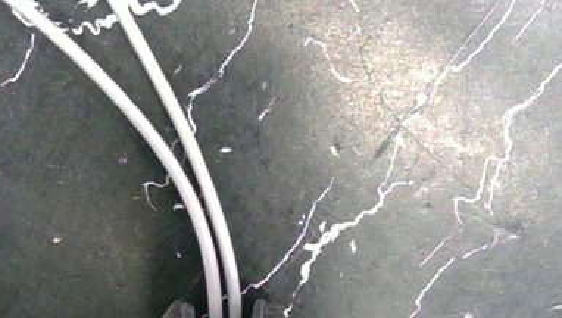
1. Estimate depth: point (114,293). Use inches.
approximately 6 in
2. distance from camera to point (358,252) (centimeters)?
approximately 15 cm
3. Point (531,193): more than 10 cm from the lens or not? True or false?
true
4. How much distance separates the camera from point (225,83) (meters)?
approximately 0.14 m
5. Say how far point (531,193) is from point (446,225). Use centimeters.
approximately 2 cm
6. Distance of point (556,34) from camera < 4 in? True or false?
false
